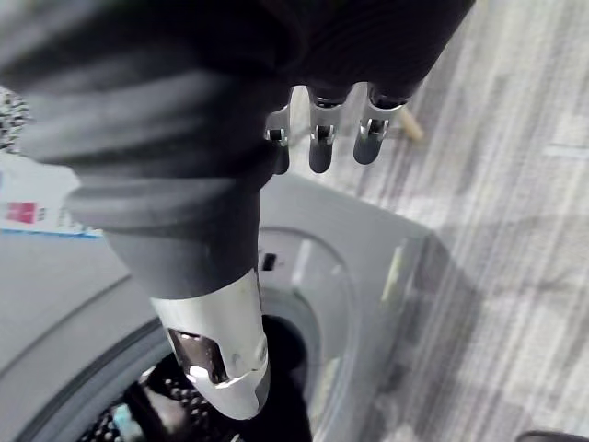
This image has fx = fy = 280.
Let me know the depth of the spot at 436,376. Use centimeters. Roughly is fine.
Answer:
Roughly 54 cm from the viewpoint.
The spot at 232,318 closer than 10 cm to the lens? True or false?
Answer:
True.
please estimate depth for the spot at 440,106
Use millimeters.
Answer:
About 595 mm.
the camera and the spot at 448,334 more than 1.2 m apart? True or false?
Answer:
False.
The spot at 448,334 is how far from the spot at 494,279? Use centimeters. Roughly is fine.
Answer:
My estimate is 13 cm.
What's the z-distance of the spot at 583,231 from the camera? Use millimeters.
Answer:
434 mm or so.
